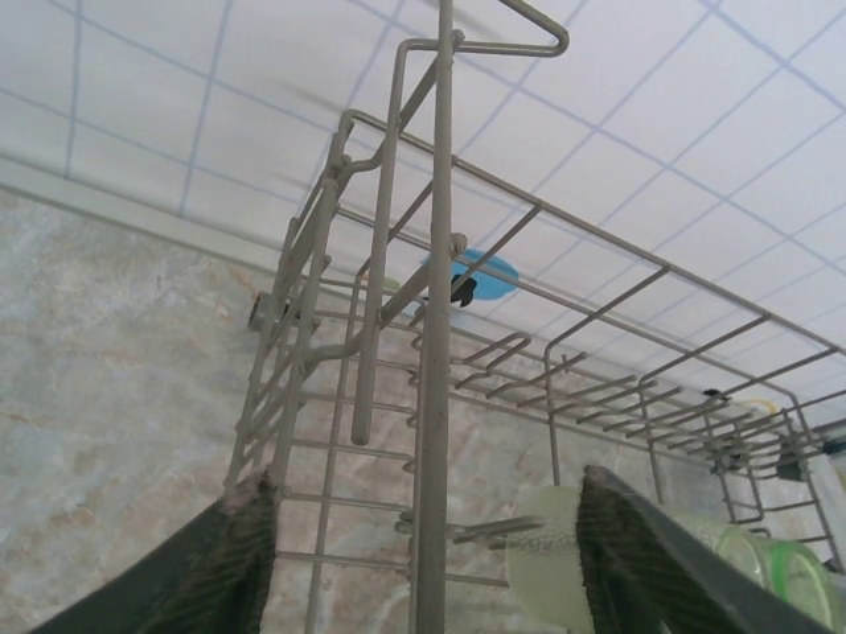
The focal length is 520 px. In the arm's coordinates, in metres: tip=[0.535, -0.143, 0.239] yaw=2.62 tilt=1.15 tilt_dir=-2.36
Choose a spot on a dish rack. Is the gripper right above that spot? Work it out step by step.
Dish rack: pixel (504, 375)
Where the gripper would land: (199, 608)
Gap right in the picture ≈ 0.201 m
Gap up in the picture ≈ 0.180 m
Picture right, in the arm's axes = (cos(yaw), sin(yaw)) = (cos(2.62), sin(2.62)) = (-0.867, 0.498)
Picture up, in the arm's axes = (-sin(yaw), cos(yaw)) = (-0.498, -0.867)
Move = gap right * picture right + gap up * picture up = 0.201 * (-0.867, 0.498) + 0.180 * (-0.498, -0.867) = (-0.264, -0.056) m
New position = tip + move = (0.535, -0.143) + (-0.264, -0.056) = (0.271, -0.199) m
Distance to move = sqrt((-0.264)^2 + (-0.056)^2) = 0.270 m
Lined up (within 0.02 m)? 0.270 >= 0.02, so no
